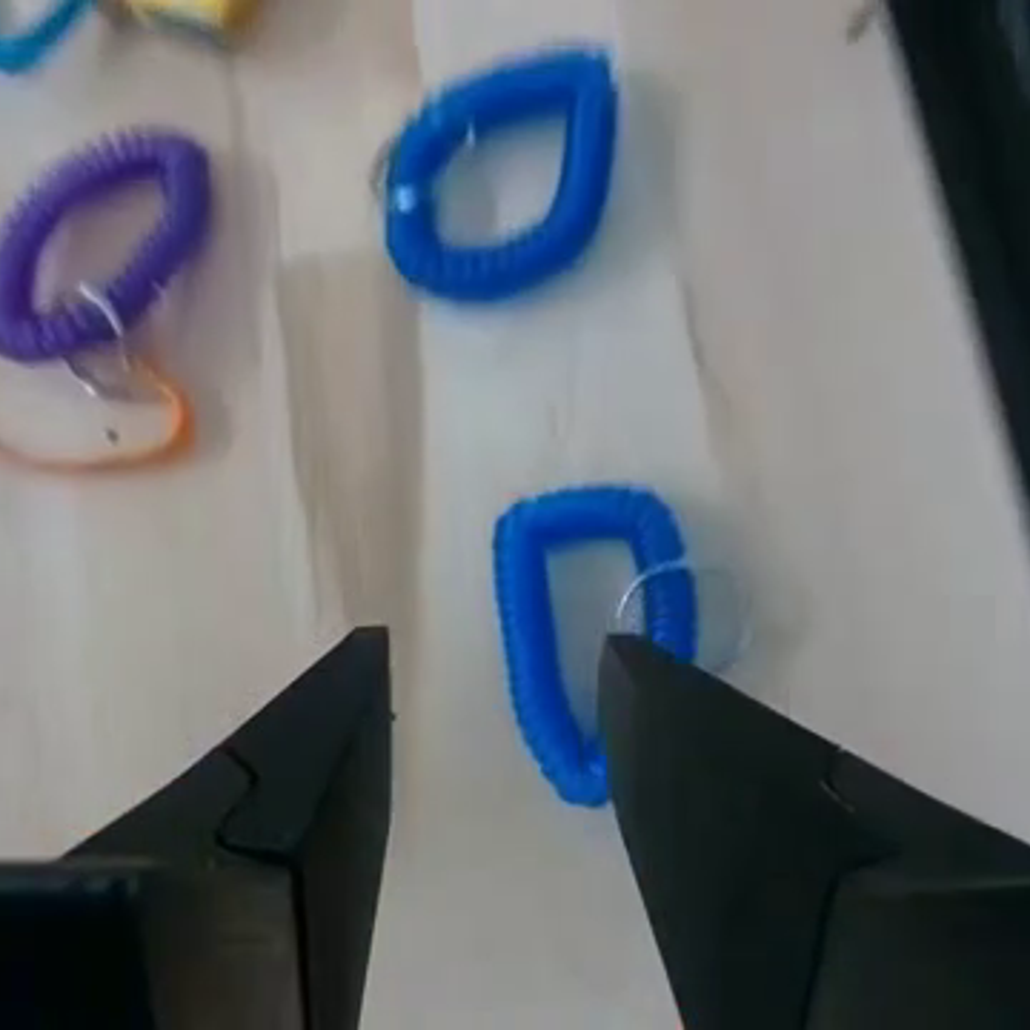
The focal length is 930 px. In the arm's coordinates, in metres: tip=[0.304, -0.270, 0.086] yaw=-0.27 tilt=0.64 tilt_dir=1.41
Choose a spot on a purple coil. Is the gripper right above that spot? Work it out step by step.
Purple coil: at (155, 155)
Spot straight below the gripper: (493, 724)
Offset right in the image ≈ -0.068 m
Offset up in the image ≈ 0.119 m
Image right, in the arm's axes = (cos(yaw), sin(yaw)) = (cos(-0.27), sin(-0.27)) = (0.964, -0.267)
Image up, in the arm's axes = (-sin(yaw), cos(yaw)) = (0.267, 0.964)
Move = offset right · image right + offset up · image up = -0.068 · (0.964, -0.267) + 0.119 · (0.267, 0.964) = (-0.034, 0.133) m
Target = tip + move = (0.304, -0.270) + (-0.034, 0.133) = (0.270, -0.137) m
Length of the move = √((-0.034)² + 0.133²) = 0.137 m
Lined up (within 0.02 m)? 0.137 ≥ 0.02, so no
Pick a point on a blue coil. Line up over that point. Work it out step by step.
Blue coil: at (550, 84)
Spot straight below the gripper: (493, 724)
Offset right in the image ≈ 0.016 m
Offset up in the image ≈ 0.124 m
Image right, in the arm's axes = (cos(yaw), sin(yaw)) = (cos(-0.27), sin(-0.27)) = (0.964, -0.267)
Image up, in the arm's axes = (-sin(yaw), cos(yaw)) = (0.267, 0.964)
Move = offset right · image right + offset up · image up = 0.016 · (0.964, -0.267) + 0.124 · (0.267, 0.964) = (0.049, 0.115) m
Target = tip + move = (0.304, -0.270) + (0.049, 0.115) = (0.353, -0.155) m
Length of the move = √(0.049² + 0.115²) = 0.125 m
Lined up before the move (within 0.02 m)? 0.125 ≥ 0.02, so no
